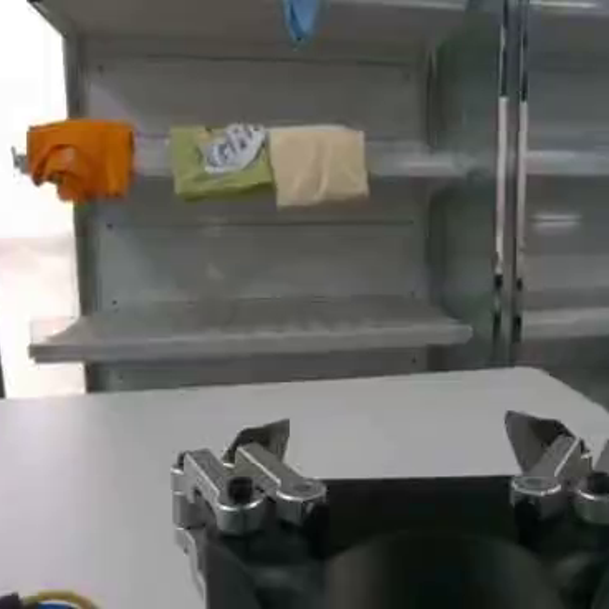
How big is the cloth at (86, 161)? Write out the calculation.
Actual size ≈ 18.4 cm
Opposite edges: (28, 161), (131, 161)
Apparent size = 131 − 28 = 103 px
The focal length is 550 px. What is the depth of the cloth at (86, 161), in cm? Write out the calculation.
Distance from the camera = focal length × actual size ÷ apparent size = 550 × 18.4 ÷ 103 = 98.3 cm
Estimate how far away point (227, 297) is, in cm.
148.6
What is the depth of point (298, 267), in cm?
150.3
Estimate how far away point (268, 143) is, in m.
1.088
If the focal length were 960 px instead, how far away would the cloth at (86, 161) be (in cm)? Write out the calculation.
Distance from the camera = focal length × actual size ÷ apparent size = 960 × 18.4 ÷ 103 = 171.5 cm
